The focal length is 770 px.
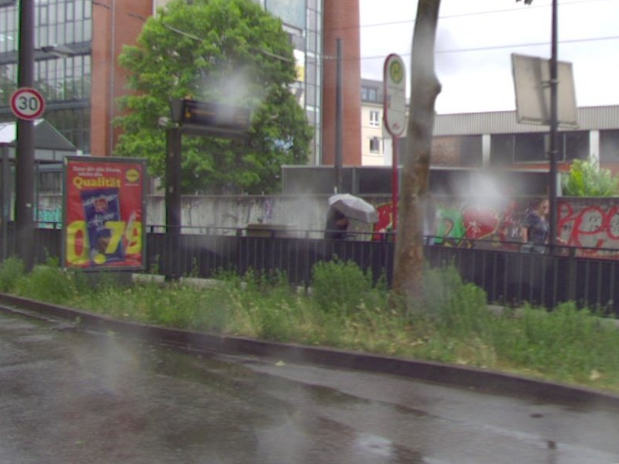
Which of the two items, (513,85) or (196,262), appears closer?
(513,85)

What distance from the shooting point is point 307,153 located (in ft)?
135

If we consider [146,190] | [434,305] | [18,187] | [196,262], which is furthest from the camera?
[18,187]

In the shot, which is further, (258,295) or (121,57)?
(121,57)

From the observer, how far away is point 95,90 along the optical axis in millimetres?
46163

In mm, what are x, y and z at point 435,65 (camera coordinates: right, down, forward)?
(1496, -1938, 9048)

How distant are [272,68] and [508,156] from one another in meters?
13.7

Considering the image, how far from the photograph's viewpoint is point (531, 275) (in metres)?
9.84

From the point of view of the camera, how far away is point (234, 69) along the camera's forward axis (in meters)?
40.6

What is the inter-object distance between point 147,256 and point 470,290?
708 centimetres

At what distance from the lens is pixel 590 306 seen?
8.09m

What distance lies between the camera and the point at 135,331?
10.3 metres

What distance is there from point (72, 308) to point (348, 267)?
4.05m

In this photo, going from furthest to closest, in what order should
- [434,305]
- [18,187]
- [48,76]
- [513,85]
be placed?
[18,187], [48,76], [513,85], [434,305]

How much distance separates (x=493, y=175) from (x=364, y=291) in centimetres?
1407

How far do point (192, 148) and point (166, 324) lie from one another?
1136 inches

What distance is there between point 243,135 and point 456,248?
6026mm

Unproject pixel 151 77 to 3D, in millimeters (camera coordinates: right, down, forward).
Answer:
(-7435, -7231, 38613)

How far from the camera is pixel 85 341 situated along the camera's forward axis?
12532 millimetres

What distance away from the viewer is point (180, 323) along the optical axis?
1001 centimetres

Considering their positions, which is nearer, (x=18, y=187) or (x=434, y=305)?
(x=434, y=305)

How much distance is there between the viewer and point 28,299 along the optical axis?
13431mm

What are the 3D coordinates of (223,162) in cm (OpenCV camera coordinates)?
(-406, -334, 3866)
